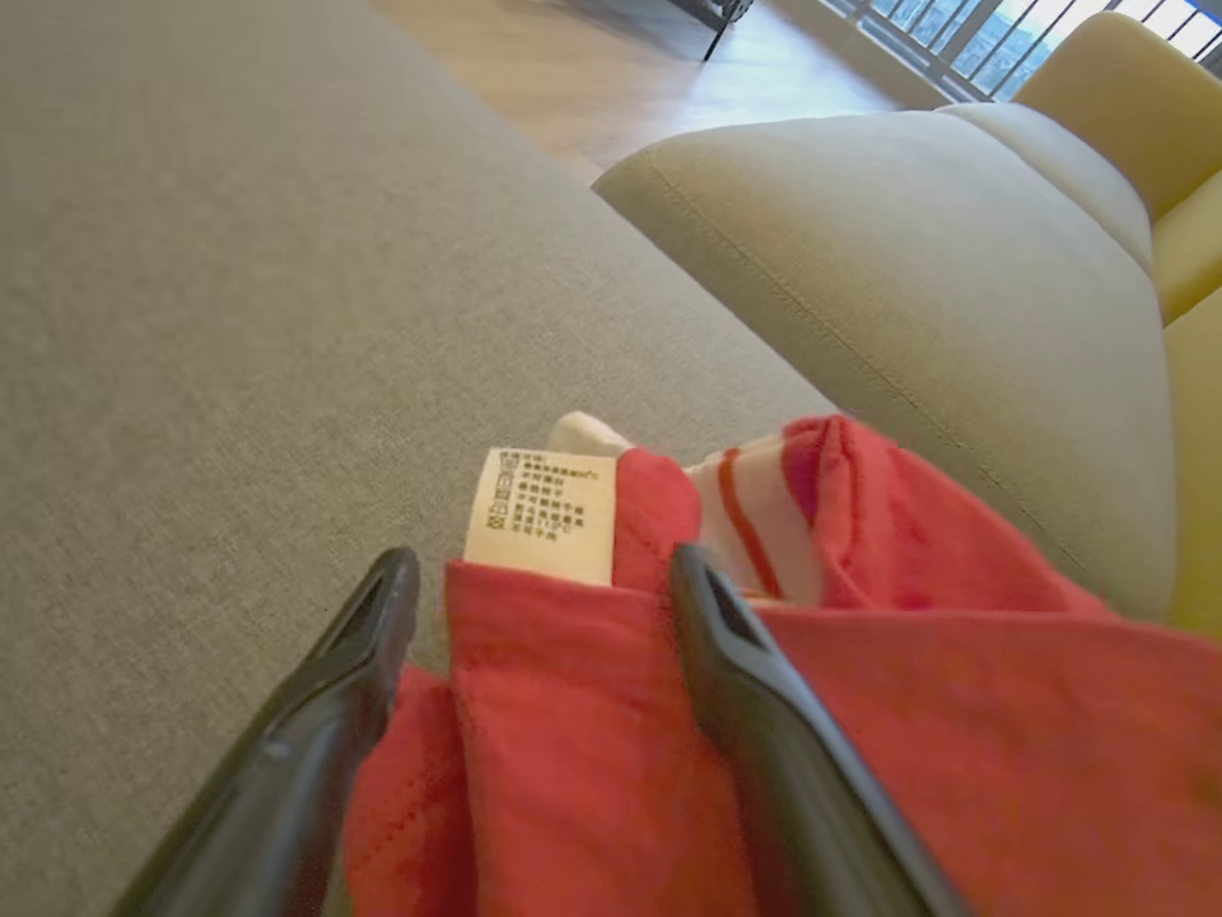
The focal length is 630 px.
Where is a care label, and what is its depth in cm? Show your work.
Position in the image: (539, 508)
Edge pixels: (472, 504), (614, 522)
Apparent size = √((614 - 472)² + (522 - 504)²) = 143 px
Physical size ≈ 2.6 cm
Distance = focal length × physical size / apparent size = 630 × 2.6 / 143 = 11.5 cm
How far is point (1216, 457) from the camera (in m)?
0.61
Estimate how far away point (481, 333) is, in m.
0.22
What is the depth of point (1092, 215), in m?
1.18
